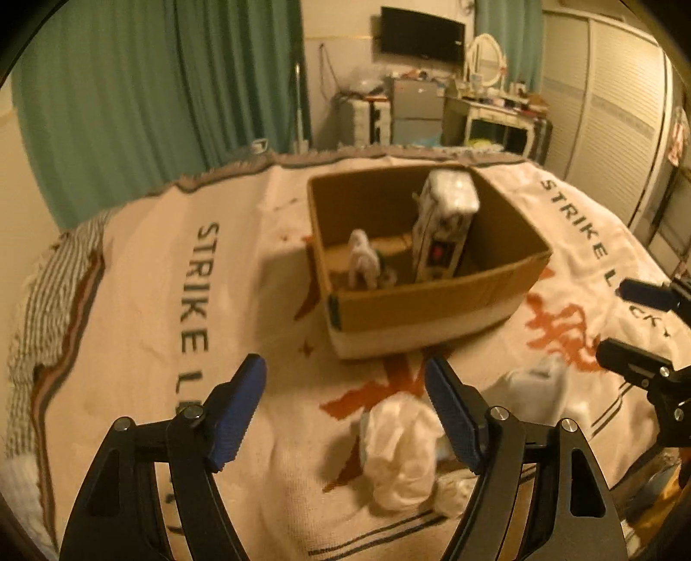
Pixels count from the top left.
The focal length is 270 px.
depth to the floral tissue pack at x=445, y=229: 240 mm
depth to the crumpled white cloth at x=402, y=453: 148 mm
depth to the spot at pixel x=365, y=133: 1522 mm
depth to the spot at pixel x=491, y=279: 184 mm
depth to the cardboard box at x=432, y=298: 183 mm
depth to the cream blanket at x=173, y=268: 343 mm
